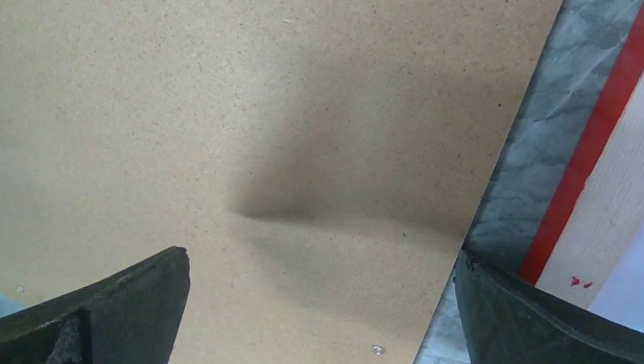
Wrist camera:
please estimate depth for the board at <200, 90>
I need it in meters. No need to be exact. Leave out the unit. 0.15
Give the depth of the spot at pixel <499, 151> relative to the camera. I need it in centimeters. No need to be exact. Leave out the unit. 13
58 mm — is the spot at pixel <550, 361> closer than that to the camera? Nope.
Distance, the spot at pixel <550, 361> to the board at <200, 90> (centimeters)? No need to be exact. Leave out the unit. 13
